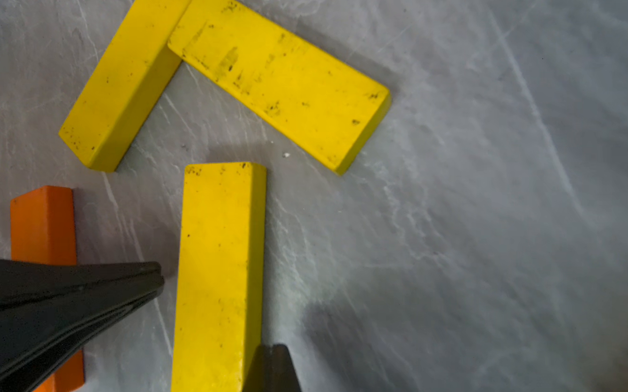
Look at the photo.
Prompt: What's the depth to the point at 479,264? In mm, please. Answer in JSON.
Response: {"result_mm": 106}

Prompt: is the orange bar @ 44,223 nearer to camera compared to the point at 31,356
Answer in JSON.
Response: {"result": false}

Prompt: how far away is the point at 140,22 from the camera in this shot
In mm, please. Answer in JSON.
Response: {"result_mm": 130}

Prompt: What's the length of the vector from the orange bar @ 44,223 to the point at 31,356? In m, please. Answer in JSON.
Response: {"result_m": 0.076}

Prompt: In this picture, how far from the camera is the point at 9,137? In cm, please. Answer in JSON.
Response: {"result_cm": 16.8}

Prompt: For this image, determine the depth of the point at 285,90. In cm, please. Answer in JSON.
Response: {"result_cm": 11.0}

